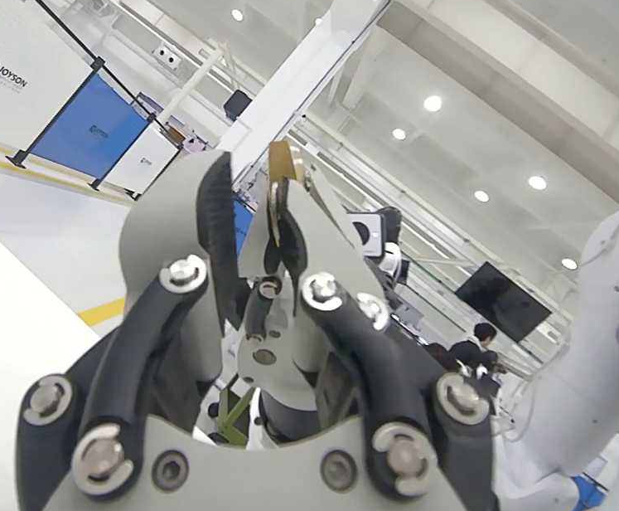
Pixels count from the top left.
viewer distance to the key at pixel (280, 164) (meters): 0.153
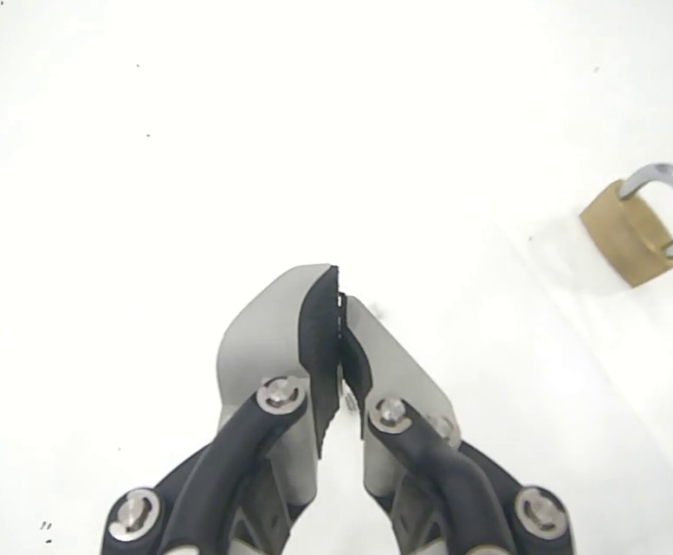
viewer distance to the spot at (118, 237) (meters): 0.247
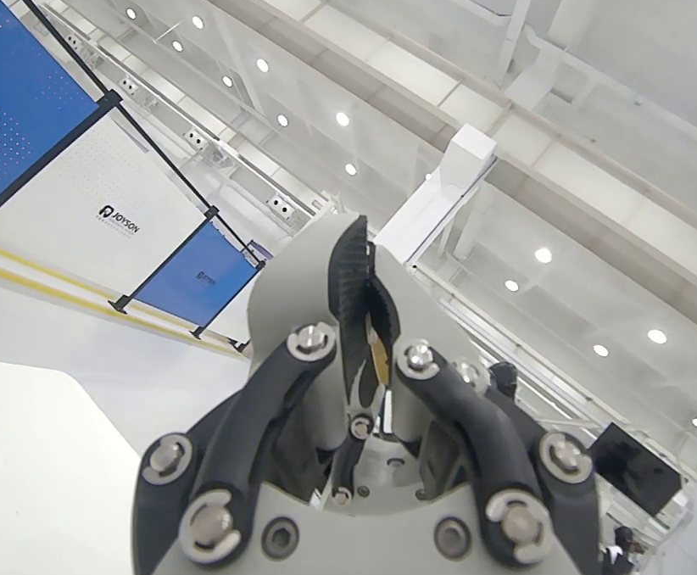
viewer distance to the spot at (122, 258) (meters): 2.828
